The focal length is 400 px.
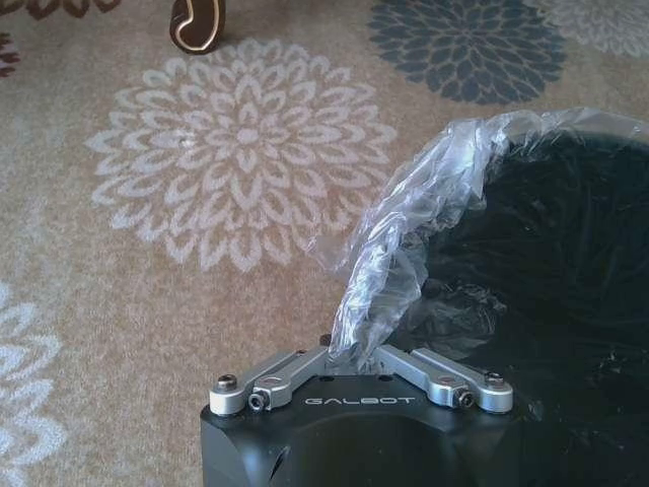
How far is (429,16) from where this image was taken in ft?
2.503

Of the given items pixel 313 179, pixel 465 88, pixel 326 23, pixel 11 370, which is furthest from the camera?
pixel 326 23

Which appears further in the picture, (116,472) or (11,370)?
(11,370)

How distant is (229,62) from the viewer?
0.667 metres

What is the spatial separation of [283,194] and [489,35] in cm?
53.2

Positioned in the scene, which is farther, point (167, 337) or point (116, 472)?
point (167, 337)

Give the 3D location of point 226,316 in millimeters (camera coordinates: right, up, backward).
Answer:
(-118, -79, -472)

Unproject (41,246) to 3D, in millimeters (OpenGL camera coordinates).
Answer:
(-357, 4, -495)

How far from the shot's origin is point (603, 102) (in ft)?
2.260

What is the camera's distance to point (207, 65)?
660 millimetres

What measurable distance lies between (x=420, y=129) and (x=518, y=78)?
0.771 feet

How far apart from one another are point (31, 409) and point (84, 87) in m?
0.474

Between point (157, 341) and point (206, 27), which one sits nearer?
point (157, 341)

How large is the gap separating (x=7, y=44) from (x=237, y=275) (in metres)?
0.573

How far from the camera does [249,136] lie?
59.8 centimetres

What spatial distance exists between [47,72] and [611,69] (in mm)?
978

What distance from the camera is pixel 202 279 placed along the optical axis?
1.610 ft

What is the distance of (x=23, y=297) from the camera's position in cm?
46.4

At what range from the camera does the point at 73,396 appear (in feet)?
1.380

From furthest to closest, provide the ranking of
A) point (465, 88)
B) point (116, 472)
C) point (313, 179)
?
point (465, 88) → point (313, 179) → point (116, 472)

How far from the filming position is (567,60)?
733 mm

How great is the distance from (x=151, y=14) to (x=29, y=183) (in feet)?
1.259

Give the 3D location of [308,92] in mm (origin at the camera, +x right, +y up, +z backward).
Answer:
(-28, 255, -647)
